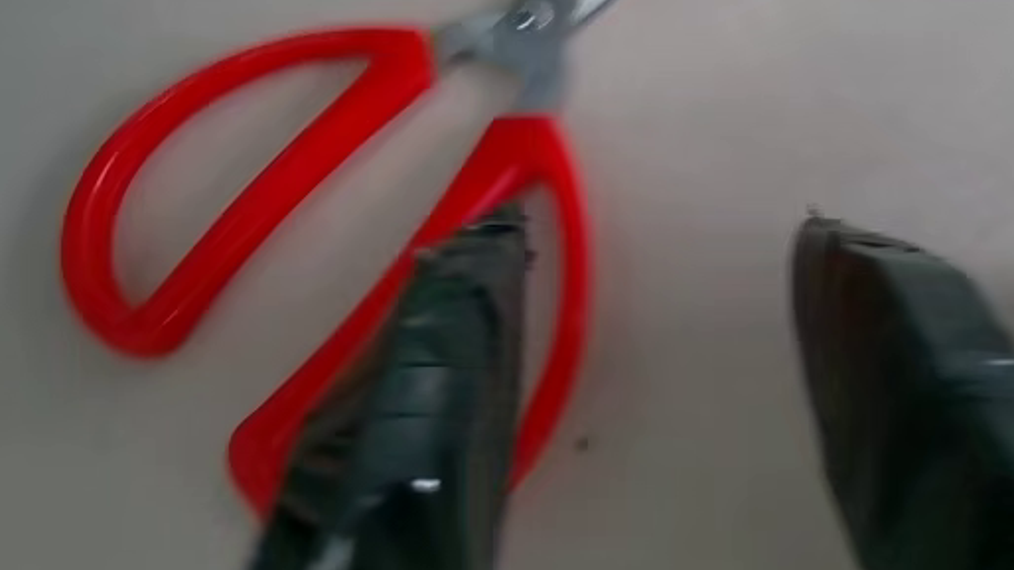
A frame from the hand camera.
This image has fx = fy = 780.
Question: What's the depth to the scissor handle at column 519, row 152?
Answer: 5.5 in.

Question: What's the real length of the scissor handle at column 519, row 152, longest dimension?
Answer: About 2.8 in, I think.

